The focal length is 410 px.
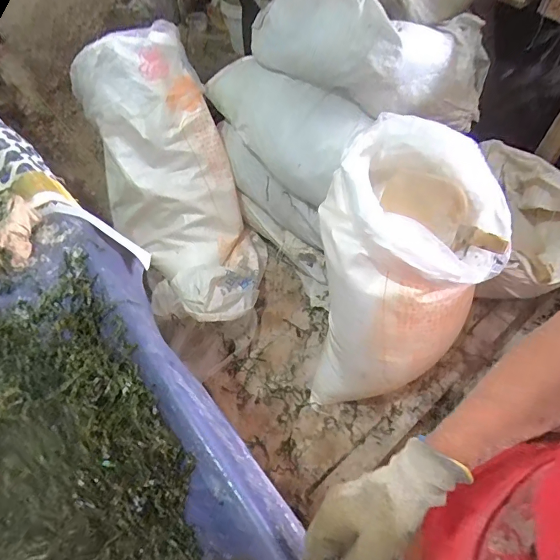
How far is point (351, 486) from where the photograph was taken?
13.53 inches

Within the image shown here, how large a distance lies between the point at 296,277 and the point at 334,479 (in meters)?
0.617

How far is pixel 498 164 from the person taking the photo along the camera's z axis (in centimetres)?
125.0

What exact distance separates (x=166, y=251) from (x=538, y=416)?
1.059 metres

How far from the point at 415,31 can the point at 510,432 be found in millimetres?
921

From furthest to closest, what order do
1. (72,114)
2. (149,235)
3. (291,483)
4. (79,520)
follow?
1. (72,114)
2. (149,235)
3. (291,483)
4. (79,520)

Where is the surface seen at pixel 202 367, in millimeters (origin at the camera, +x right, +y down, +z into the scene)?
(-235, 265, 1242)

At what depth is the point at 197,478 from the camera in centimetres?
42.7

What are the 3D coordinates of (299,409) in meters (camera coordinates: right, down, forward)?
(0.056, 0.364, 1.147)

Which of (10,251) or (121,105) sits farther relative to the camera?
(121,105)

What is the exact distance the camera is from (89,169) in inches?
74.81

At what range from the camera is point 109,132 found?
1099mm

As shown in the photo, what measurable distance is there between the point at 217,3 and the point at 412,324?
7.163 feet

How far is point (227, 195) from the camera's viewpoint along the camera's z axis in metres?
1.224

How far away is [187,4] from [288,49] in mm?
1785

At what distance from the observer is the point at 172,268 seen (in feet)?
4.081

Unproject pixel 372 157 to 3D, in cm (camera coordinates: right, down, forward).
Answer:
(21.9, -29.0, 97.2)

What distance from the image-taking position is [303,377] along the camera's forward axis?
3.911 ft

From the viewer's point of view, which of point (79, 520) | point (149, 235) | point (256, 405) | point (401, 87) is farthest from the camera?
point (149, 235)

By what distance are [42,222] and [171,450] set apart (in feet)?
1.360

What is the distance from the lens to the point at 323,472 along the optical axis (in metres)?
1.065

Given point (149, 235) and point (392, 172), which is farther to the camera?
point (149, 235)

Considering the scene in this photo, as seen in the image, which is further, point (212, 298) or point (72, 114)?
point (72, 114)
